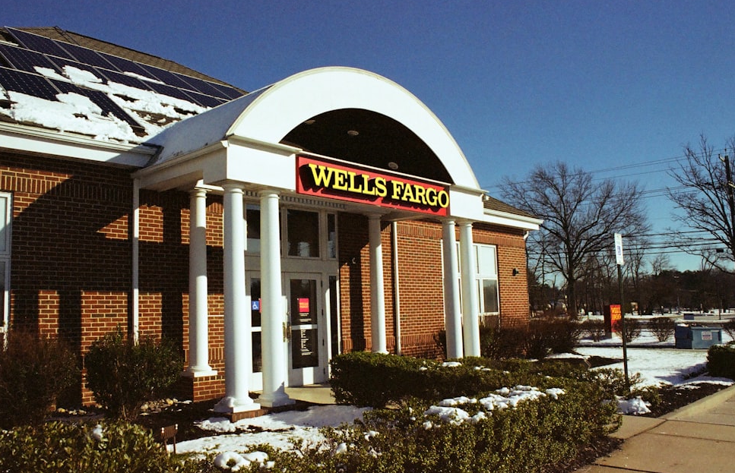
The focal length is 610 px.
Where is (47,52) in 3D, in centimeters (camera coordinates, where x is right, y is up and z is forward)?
(-656, 379, 1242)

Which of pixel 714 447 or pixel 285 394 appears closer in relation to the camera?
pixel 714 447

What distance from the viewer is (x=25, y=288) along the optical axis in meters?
8.28

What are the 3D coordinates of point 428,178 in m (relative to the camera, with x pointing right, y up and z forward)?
(1.19, 1.13, 11.92)

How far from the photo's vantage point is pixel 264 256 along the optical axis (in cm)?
859

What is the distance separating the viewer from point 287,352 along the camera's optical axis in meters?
11.3

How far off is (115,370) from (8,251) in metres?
2.44

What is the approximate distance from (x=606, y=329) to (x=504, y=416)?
1990 cm

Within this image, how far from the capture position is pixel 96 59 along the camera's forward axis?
43.3ft

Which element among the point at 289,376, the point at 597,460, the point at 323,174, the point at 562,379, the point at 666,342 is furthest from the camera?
the point at 666,342

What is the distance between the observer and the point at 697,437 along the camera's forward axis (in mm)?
7207

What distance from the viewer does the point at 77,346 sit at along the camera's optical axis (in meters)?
8.71

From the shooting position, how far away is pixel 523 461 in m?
5.52

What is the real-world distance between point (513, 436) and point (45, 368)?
5131mm

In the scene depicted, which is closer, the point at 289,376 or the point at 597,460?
the point at 597,460

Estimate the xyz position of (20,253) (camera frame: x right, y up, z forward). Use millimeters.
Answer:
(-4757, -229, 8304)

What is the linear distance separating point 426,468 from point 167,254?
256 inches

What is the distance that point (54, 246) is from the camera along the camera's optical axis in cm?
862

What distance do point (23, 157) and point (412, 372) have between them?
6.13 m

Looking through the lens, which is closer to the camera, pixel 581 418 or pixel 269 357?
pixel 581 418

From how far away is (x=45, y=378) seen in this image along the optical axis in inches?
268

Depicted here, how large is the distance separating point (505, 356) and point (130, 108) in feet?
33.2

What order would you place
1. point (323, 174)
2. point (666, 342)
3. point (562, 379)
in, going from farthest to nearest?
point (666, 342)
point (323, 174)
point (562, 379)
